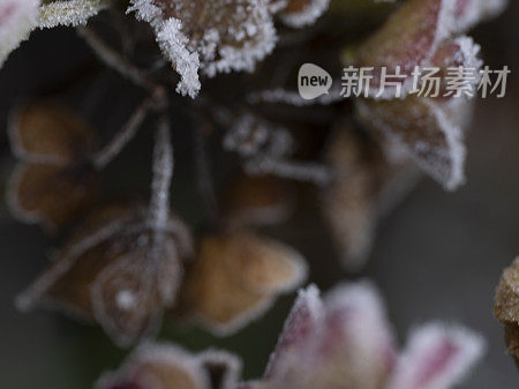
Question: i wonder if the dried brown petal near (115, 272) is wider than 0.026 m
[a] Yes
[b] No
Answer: [b]

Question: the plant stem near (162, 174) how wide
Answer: 0.002 m.

